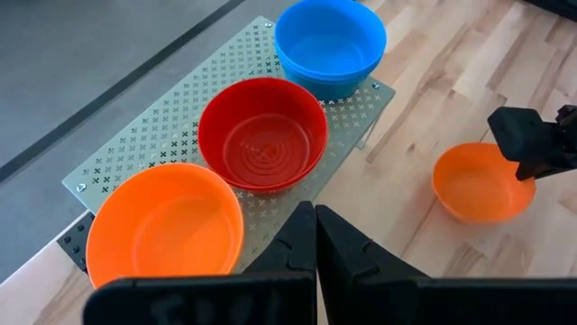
So which is further, the spot at (75, 144) or the spot at (26, 60)? -> The spot at (26, 60)
So which is further, the spot at (344, 236) or the spot at (240, 175)? -> The spot at (240, 175)
So which is further, the spot at (168, 238) or the spot at (315, 32)? -> The spot at (315, 32)
What's the distance from my viewpoint to the spot at (50, 199)? No need to be exact. -> About 1309 millimetres
